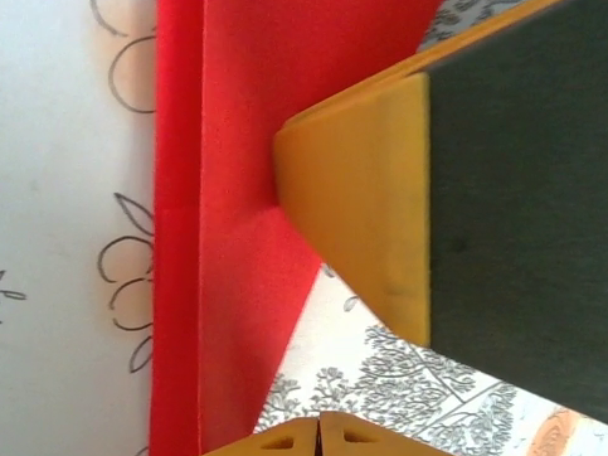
1. Where along the depth axis is the spot at pixel (32, 98), counting from the camera (cm)? Number only.
7.0
2. How big is the depth gap between the spot at pixel (50, 103) and the spot at pixel (558, 150) (cm)? Number only.
2.1
3. So is the spot at pixel (218, 49) further from the camera than 5 cm, would you say?
Yes
4. How far is the spot at pixel (524, 200) from the spot at pixel (203, 159) (cm)? Number only.
5.0
5. Compute the depth of the spot at pixel (14, 18) in camera coordinates. Use cm. Number only.
6.7
6. So how far away from us is the spot at pixel (524, 200) in this picture (cm)? Number only.
5.4
7. For this image, determine the depth of the spot at pixel (203, 159). Use cm. Number only.
8.2
